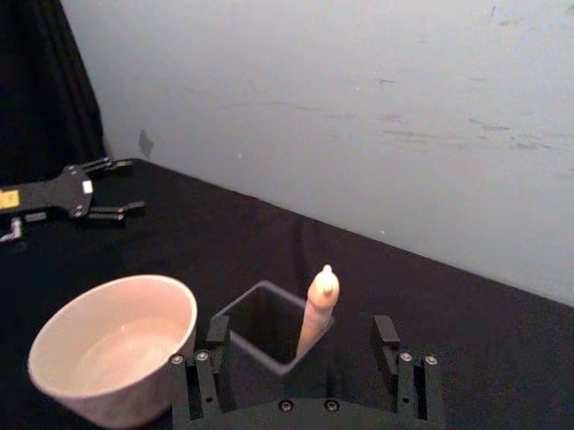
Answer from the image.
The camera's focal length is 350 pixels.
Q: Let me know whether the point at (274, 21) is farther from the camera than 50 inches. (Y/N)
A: N
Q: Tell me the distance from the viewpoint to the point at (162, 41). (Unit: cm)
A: 65.6 centimetres
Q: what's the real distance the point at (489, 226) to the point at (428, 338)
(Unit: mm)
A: 155 millimetres
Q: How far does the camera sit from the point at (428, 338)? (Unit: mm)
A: 354 millimetres
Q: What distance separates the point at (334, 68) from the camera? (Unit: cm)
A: 45.4 centimetres
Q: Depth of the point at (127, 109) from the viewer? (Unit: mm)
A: 843 millimetres
